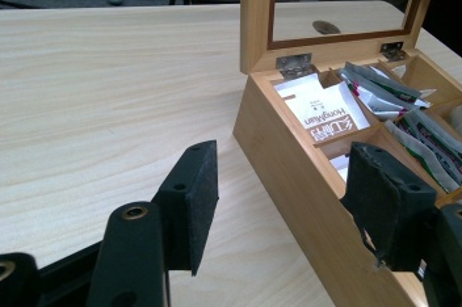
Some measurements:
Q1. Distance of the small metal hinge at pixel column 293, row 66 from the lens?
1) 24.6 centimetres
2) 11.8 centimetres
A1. 1)

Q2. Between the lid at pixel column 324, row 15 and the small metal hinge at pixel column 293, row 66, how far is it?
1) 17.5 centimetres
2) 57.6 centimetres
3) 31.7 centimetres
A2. 3)

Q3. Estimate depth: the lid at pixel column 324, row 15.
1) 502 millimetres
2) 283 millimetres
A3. 1)

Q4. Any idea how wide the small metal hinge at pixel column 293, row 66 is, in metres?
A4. 0.019 metres

